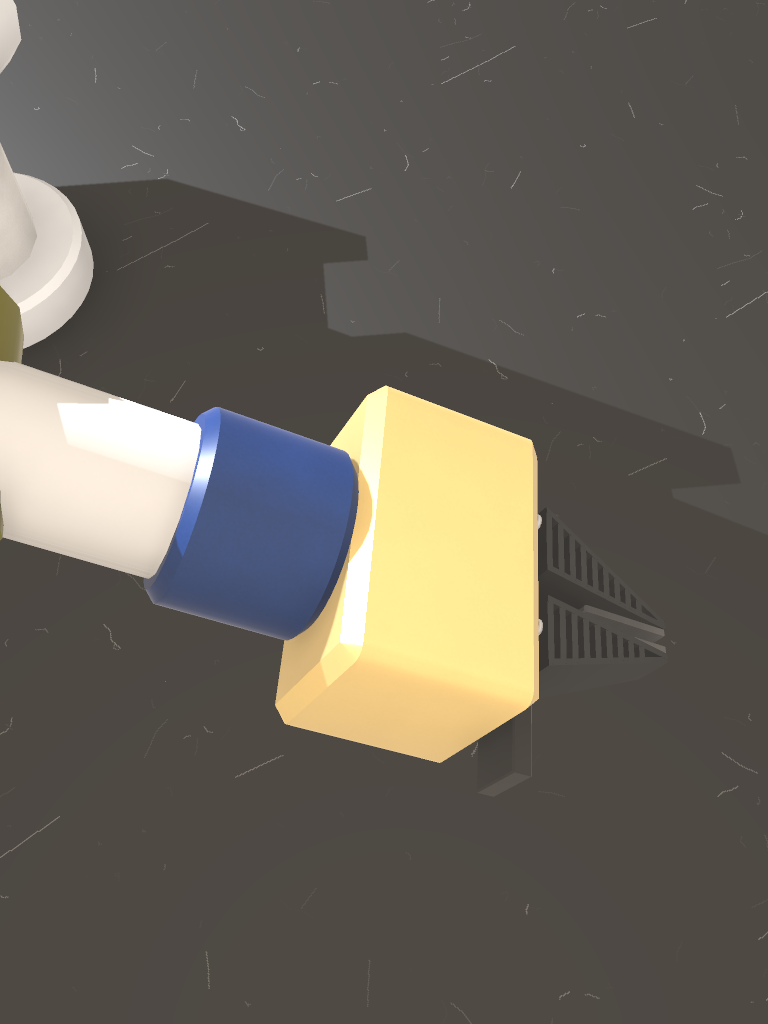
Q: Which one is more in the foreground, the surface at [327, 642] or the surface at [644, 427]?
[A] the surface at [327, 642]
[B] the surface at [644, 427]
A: A
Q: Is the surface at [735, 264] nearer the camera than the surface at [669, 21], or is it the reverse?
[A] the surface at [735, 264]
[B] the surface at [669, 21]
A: A
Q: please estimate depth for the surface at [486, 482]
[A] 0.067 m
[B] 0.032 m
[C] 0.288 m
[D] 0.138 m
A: C
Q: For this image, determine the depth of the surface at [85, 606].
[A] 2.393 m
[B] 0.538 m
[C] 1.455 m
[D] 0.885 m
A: B
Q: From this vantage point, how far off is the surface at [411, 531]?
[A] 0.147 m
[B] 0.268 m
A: B
